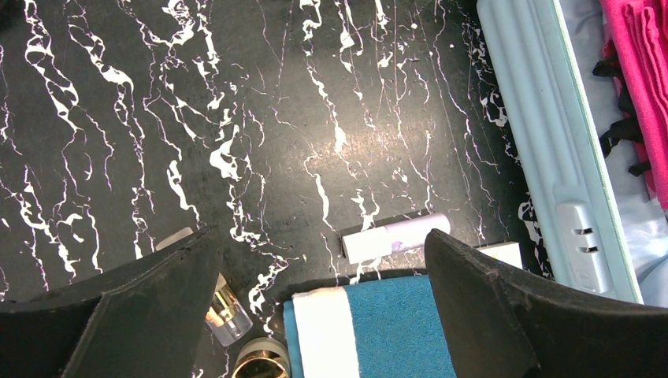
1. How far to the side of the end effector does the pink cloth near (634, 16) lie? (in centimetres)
30.4 centimeters right to line up with the pink cloth near (634, 16).
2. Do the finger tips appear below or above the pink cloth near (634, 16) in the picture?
The finger tips appear below the pink cloth near (634, 16) in the picture.
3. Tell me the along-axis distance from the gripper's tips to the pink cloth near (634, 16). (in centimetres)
Close to 26.3 centimeters.
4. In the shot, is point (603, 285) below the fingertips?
Yes.
